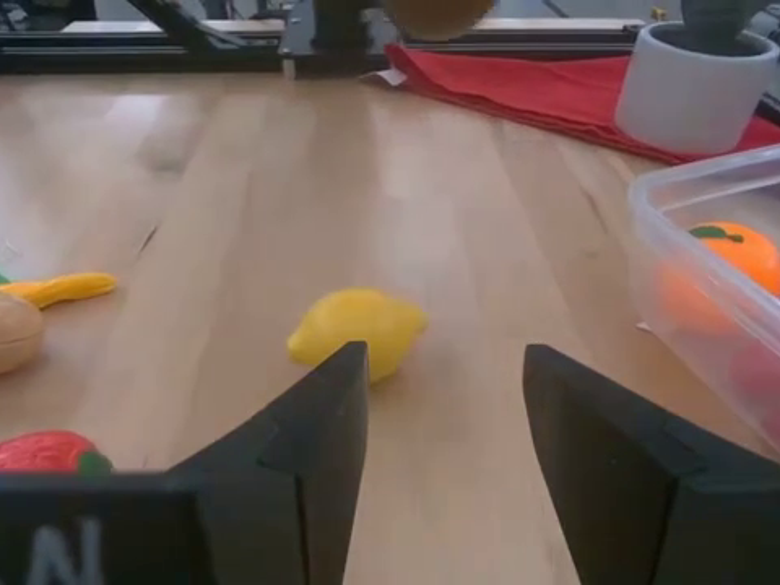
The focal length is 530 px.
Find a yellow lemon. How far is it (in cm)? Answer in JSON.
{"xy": [358, 316], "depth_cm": 22.3}
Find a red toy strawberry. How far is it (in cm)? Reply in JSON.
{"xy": [51, 452], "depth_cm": 17.0}
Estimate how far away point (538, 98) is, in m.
0.486
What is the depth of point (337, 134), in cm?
43.8
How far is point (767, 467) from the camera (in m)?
0.060
